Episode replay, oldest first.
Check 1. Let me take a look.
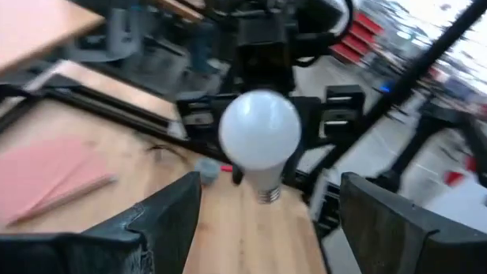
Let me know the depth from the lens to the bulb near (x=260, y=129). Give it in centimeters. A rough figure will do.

15 cm

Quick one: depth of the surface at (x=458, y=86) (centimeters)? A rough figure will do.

337 cm

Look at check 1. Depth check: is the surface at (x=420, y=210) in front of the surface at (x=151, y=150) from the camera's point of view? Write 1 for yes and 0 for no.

1

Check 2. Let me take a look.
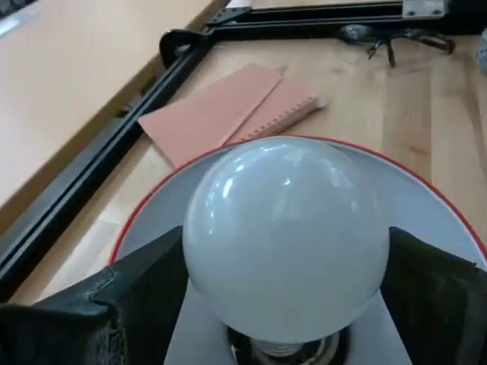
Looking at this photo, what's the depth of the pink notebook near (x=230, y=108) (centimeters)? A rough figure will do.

38 cm

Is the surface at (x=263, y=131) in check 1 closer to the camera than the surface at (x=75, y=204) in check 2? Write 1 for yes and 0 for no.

1

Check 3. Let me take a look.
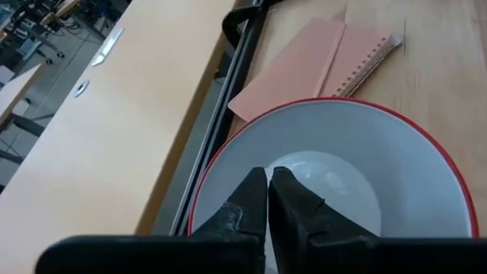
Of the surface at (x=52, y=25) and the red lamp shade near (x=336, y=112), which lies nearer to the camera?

the red lamp shade near (x=336, y=112)

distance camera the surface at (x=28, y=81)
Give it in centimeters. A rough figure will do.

173 cm

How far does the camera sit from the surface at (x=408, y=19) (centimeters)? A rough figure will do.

31 cm

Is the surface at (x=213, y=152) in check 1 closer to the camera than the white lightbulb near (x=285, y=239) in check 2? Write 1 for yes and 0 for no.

0

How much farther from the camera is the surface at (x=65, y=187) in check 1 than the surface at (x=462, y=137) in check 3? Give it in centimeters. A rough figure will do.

22 cm

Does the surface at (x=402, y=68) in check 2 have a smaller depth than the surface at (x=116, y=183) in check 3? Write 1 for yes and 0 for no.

1

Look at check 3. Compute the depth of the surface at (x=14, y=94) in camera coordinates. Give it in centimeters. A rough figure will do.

174 cm

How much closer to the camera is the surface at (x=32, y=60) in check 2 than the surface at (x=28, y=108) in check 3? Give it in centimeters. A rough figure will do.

319 cm

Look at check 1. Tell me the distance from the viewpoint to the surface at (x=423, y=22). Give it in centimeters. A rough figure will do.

324 cm

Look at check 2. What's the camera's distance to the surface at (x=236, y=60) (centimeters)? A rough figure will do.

49 cm

